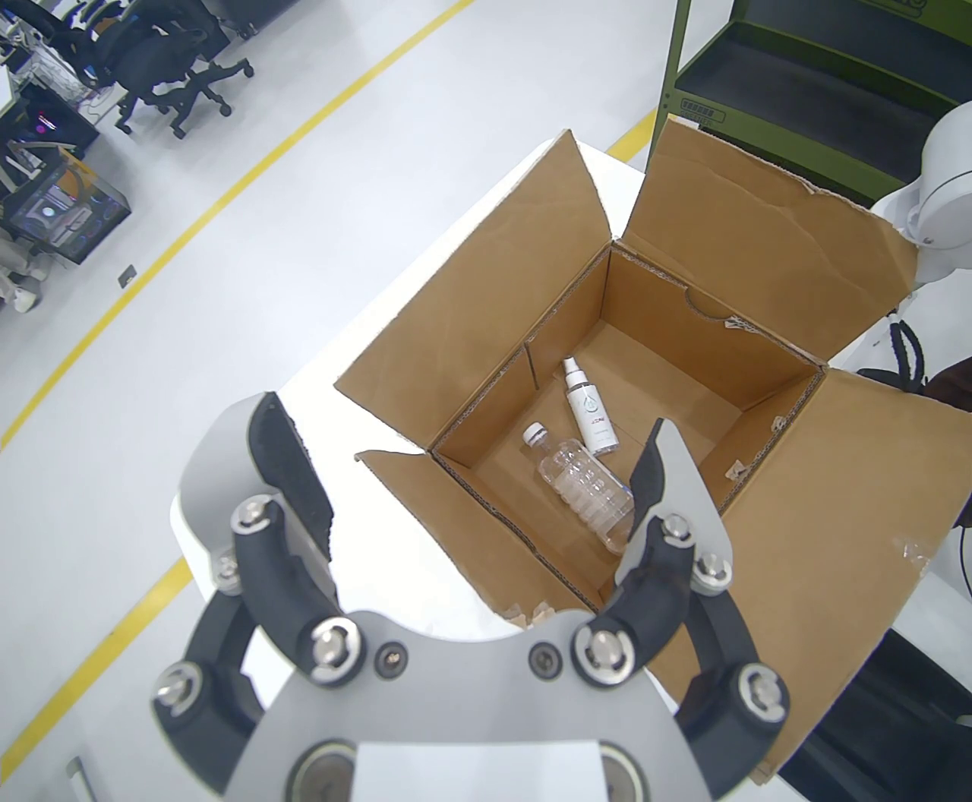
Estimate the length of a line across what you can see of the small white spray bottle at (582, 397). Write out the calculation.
True size ≈ 13.7 cm
Opposite edges: (567, 357), (605, 453)
Apparent size = √((605 - 567)² + (453 - 357)²) = 103 px
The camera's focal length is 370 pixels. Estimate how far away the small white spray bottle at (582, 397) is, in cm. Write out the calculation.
Depth = focal length × true size / apparent size = 370 × 13.7 / 103 = 49.2 cm
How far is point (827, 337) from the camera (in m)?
0.298
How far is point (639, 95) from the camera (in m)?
1.455
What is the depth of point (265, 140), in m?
1.912
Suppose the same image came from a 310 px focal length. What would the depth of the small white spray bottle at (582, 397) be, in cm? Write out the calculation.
Depth = focal length × true size / apparent size = 310 × 13.7 / 103 = 41.2 cm
